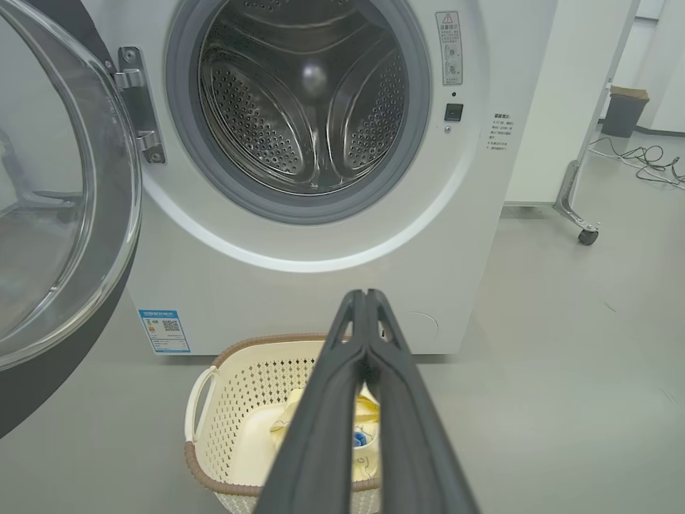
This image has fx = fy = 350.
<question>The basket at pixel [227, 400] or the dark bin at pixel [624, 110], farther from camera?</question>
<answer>The dark bin</answer>
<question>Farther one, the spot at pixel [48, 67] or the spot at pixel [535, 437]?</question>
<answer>The spot at pixel [535, 437]</answer>
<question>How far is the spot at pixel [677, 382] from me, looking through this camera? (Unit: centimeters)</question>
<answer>66.1 centimeters</answer>
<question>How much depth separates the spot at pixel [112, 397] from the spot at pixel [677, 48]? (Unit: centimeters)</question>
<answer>172.8 centimeters</answer>
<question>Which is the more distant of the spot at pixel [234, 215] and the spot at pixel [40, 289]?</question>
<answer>The spot at pixel [234, 215]</answer>
